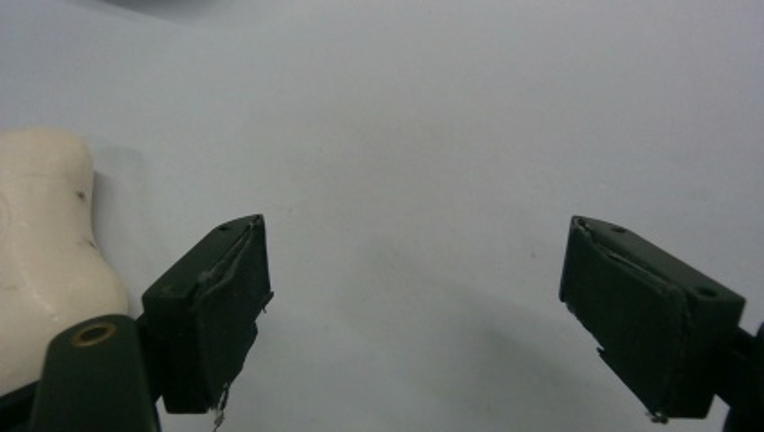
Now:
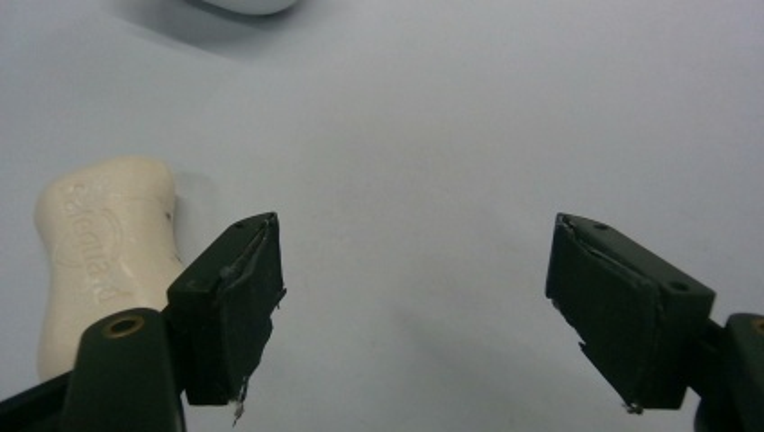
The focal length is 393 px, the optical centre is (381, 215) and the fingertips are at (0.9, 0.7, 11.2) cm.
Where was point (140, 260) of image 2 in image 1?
[32, 247]
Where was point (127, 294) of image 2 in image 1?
[11, 288]
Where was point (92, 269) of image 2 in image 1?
out of view
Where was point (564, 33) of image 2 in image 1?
out of view
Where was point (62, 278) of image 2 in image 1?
out of view
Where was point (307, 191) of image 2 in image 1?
[256, 167]
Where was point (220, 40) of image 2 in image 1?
out of view
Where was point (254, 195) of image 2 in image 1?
[194, 172]
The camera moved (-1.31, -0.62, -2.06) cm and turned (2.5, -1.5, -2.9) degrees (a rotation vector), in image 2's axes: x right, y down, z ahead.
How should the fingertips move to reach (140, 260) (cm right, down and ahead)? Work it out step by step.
Same point in image 1: (32, 247)
Lens distortion: small
With the camera's turn undone = (32, 247) rotated by (-2.5, 1.5, 2.9) degrees = (47, 246)
Disparity in x = 47 - 140 = -93 px
Pixels from centre = 47 - 381 = -334 px
Depth = (focal length × move right - pixels from centre × move ahead) / disparity = (393 × (-1.31) - (-334) × (-2.06)) / (-93) = (-514.83 - 688.04) / (-93) = -1202.87 / (-93) = 12.9 cm
Right of the camera = (x - centre x) × depth / focal length = (140 - 381) × 12.9 / 393 = -7.9 cm
Down from the camera = (y - centre y) × depth / focal length = (260 - 215) × 12.9 / 393 = 1.5 cm
Offset = (right, down, depth) - fingertips = (-7.9, 1.5, 12.9) - (0.9, 0.7, 11.2) = (-8.8, 0.8, 1.7) cm
Would the fingertips close on that exact spot? no
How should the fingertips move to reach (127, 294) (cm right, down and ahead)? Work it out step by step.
Same point in image 1: (11, 288)
Lens distortion: small
With the camera's turn undone = (11, 288) rotated by (-2.5, 1.5, 2.9) degrees = (24, 286)
Disparity in x = 24 - 127 = -103 px
Pixels from centre = 24 - 381 = -357 px
Depth = (focal length × move right - pixels from centre × move ahead) / disparity = (393 × (-1.31) - (-357) × (-2.06)) / (-103) = (-514.83 - 735.42) / (-103) = -1250.25 / (-103) = 12.1 cm
Right of the camera = (x - centre x) × depth / focal length = (127 - 381) × 12.1 / 393 = -7.8 cm
Down from the camera = (y - centre y) × depth / focal length = (294 - 215) × 12.1 / 393 = 2.4 cm
Offset = (right, down, depth) - fingertips = (-7.8, 2.4, 12.1) - (0.9, 0.7, 11.2) = (-8.7, 1.7, 0.9) cm
Would the fingertips close on that exact spot? no
